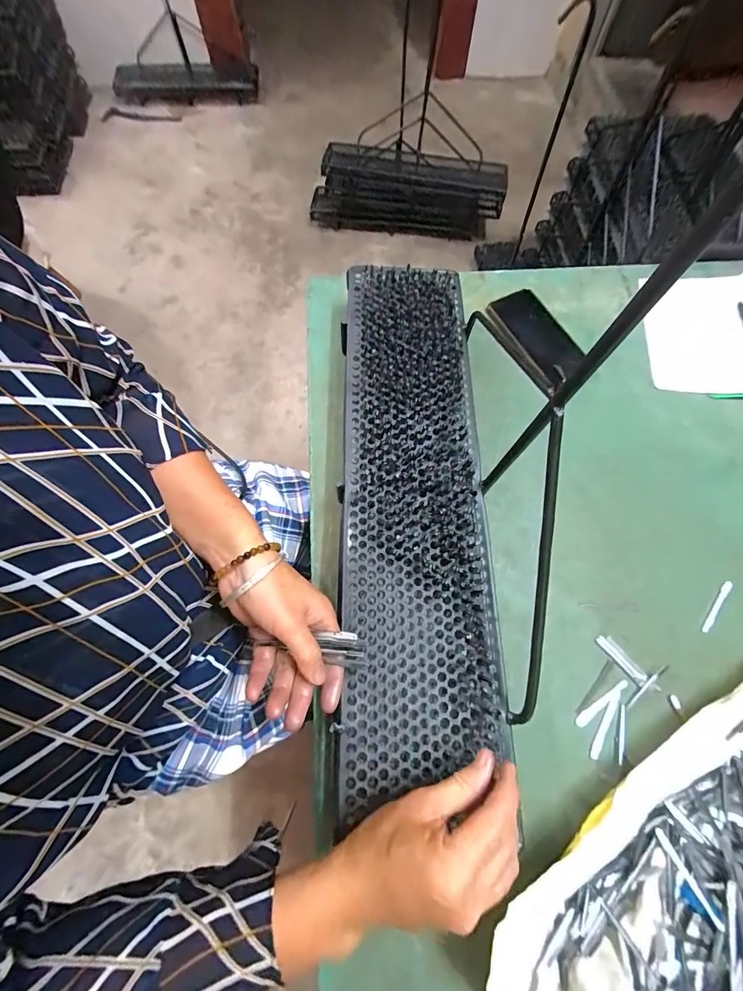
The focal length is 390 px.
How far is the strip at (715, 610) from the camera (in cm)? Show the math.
Endpoints: (730, 581), (702, 633)
Actual size ≈ 6.4 cm
Size in the image = √((730 − 702)² + (633 − 581)²) = 59 px
Depth = focal length × actual size ÷ size in the image = 390 × 6.4 ÷ 59 = 42.3 cm
